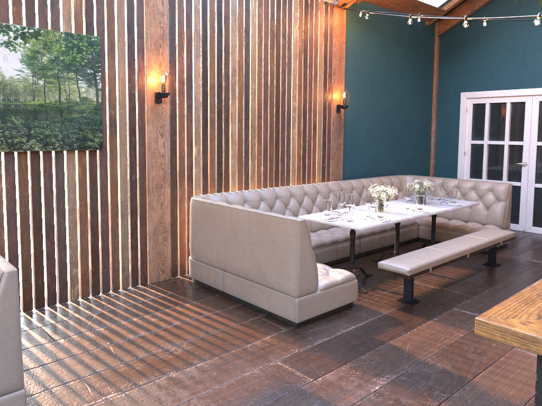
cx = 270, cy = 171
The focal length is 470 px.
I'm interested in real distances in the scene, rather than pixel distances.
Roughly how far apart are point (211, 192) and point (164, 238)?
2.37 feet

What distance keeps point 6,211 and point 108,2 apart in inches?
79.0

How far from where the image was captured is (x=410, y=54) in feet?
25.1

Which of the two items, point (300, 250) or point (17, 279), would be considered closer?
point (17, 279)

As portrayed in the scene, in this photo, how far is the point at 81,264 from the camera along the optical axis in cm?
421

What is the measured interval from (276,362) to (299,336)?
0.44 metres

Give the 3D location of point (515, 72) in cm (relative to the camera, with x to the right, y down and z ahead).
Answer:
(379, -154, 725)

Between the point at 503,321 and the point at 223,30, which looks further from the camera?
the point at 223,30

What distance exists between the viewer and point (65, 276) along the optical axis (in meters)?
4.12

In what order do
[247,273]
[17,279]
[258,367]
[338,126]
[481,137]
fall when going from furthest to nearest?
1. [481,137]
2. [338,126]
3. [247,273]
4. [258,367]
5. [17,279]

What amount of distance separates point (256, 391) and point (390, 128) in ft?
17.8

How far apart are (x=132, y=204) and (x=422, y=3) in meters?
5.41

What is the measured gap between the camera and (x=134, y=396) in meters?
2.69

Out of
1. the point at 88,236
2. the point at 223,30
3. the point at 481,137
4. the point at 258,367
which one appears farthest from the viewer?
the point at 481,137

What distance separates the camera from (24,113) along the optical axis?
3.75 metres

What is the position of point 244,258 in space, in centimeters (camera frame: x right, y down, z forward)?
(-23, 75, 404)

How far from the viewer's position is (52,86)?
3877 millimetres

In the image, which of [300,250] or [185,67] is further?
[185,67]

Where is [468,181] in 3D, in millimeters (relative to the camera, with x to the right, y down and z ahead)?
(2799, 144, 6648)

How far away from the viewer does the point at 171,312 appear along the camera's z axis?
3948mm

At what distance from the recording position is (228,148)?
17.2ft

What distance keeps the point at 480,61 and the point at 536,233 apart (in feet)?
9.38

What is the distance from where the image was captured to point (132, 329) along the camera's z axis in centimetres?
360
